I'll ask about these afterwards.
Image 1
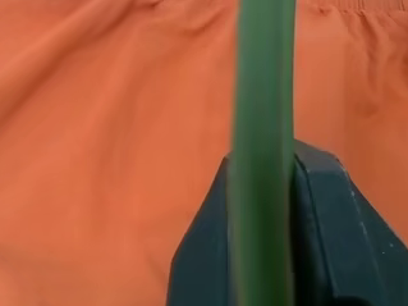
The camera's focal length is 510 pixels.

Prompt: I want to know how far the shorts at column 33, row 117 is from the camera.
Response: It's about 24.5 cm away.

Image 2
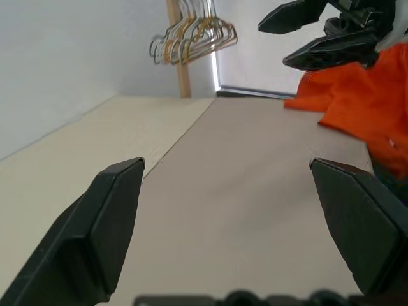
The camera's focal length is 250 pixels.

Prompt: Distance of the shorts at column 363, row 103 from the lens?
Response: 57.1 cm or so.

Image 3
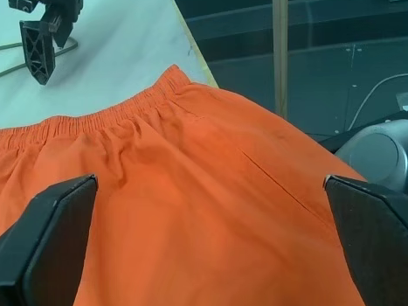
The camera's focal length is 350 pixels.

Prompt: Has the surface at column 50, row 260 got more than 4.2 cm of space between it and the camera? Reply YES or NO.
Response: YES

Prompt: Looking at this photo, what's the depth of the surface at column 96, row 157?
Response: The depth is 25.8 cm.

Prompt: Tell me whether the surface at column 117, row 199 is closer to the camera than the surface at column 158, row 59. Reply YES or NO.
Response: YES

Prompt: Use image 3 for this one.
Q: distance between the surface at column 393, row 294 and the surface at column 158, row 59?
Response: That's roughly 33.3 cm.

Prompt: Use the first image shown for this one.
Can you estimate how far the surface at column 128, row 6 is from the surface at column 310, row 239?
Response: Estimated: 22.8 cm.

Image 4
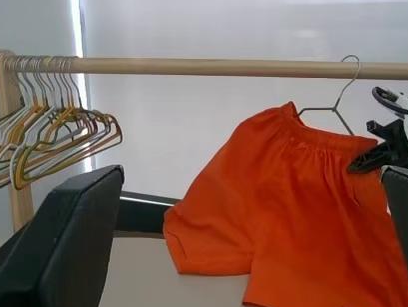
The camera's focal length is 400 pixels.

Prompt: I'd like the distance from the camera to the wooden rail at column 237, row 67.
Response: It's about 62.7 cm away.

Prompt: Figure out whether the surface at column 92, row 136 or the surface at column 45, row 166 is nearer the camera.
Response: Closer: the surface at column 45, row 166

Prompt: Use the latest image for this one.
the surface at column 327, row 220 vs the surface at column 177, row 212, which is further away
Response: The surface at column 177, row 212 is the more distant one.

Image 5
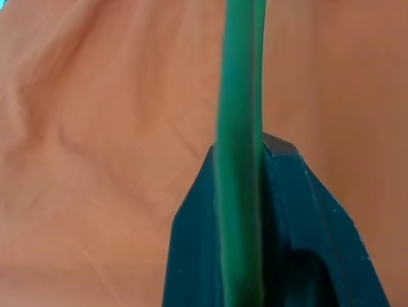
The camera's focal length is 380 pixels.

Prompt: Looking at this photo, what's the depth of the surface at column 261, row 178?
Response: That's 7.4 cm.

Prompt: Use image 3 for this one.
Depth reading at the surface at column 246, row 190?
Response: 22.9 cm.

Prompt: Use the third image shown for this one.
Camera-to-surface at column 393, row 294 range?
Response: 7.4 cm, roughly.

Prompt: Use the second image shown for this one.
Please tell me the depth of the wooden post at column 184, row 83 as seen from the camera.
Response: Depth: 83.4 cm.

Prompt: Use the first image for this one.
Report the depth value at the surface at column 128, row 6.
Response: Roughly 26.7 cm from the viewpoint.

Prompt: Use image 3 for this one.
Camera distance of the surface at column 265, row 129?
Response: About 25.0 cm.

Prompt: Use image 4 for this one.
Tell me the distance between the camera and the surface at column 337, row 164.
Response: The surface at column 337, row 164 sits about 60.1 cm away.

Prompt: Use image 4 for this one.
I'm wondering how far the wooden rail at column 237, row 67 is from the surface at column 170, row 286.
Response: Straight line: 35.1 cm.

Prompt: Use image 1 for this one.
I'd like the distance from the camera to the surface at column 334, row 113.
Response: Its depth is about 21.8 cm.

